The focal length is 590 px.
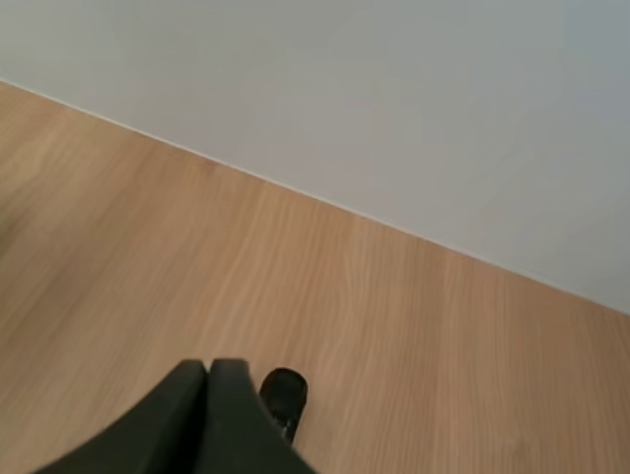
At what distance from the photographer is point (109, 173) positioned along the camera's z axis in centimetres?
44.4

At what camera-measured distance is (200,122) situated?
46.8cm

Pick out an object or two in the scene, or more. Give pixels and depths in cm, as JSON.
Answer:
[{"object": "car", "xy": [283, 402], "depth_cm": 33.2}]

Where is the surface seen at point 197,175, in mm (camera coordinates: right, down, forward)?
(-97, -51, 473)

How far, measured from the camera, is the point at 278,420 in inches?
12.87

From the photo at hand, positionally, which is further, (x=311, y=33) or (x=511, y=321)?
(x=511, y=321)

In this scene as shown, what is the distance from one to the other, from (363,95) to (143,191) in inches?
7.14

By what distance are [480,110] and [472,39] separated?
0.053 meters

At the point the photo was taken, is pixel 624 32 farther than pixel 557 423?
No

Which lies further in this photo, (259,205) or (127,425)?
(259,205)

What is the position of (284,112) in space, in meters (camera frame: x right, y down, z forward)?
(-0.024, -0.096, 0.445)

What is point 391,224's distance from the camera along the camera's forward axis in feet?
1.636

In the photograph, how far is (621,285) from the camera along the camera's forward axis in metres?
0.492

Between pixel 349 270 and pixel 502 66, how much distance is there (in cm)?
18.0

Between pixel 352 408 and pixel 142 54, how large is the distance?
300 mm

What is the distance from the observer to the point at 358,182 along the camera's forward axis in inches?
18.77

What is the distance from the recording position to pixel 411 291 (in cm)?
45.5

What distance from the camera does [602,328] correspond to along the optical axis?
1.602 feet
